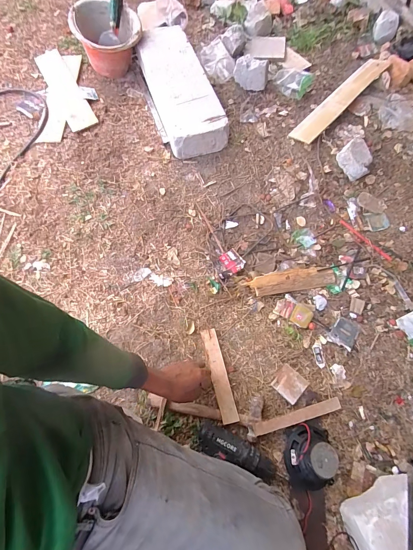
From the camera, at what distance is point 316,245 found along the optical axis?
0.93m

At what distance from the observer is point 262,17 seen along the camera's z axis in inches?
46.76

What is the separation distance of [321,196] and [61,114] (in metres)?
0.99

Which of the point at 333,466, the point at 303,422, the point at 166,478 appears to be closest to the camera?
the point at 166,478

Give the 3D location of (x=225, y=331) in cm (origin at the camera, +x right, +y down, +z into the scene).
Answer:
(5.3, 15.5, 80.1)

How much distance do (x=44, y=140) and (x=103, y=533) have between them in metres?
1.17

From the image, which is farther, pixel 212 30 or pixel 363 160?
pixel 212 30

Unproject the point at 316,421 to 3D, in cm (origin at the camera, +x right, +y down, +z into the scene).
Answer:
(26.3, 35.1, 70.2)

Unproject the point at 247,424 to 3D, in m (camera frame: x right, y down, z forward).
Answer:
(0.095, 0.346, 0.675)

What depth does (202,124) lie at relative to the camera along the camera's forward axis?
3.135ft

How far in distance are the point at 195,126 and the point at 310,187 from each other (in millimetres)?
431

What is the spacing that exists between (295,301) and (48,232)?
794 millimetres

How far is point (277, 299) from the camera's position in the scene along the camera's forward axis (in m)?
0.87

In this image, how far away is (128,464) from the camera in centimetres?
44.4

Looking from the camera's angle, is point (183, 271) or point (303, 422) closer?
point (303, 422)

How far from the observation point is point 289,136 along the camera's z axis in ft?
3.47

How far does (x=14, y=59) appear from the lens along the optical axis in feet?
3.96

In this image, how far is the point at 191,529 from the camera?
43.9 cm

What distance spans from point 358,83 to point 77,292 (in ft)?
4.11

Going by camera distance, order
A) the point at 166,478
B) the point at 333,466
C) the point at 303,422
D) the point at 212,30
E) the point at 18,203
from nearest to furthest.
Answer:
the point at 166,478, the point at 333,466, the point at 303,422, the point at 18,203, the point at 212,30

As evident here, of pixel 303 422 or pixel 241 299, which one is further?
pixel 241 299

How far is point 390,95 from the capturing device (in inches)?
43.48

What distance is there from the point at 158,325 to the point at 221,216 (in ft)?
1.33
